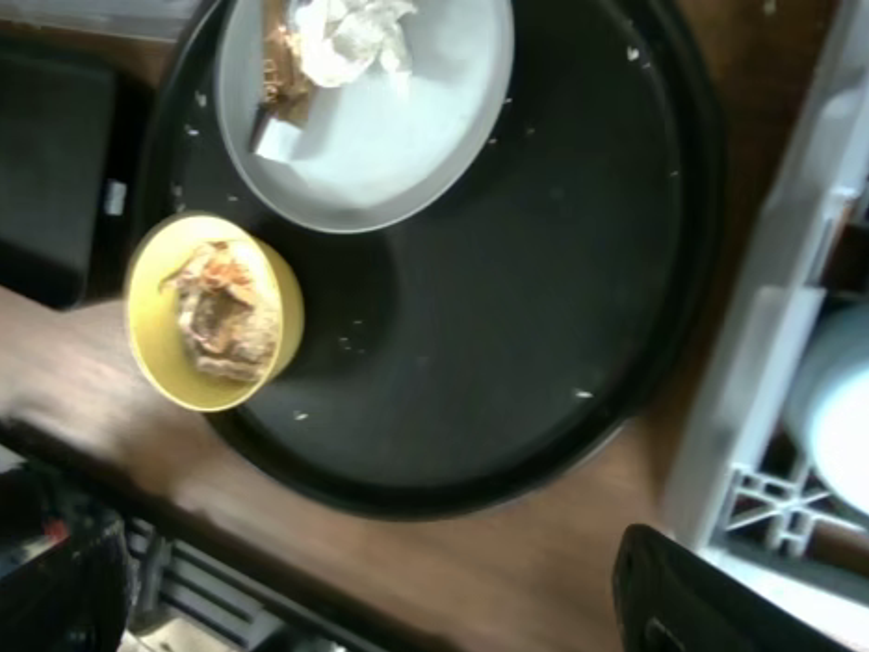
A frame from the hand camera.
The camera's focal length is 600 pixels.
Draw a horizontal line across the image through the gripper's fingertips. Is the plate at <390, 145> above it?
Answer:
yes
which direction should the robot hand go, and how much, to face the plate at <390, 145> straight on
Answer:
right by 0.6 in, up by 0.9 in
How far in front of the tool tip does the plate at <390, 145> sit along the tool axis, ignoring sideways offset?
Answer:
11.9 in
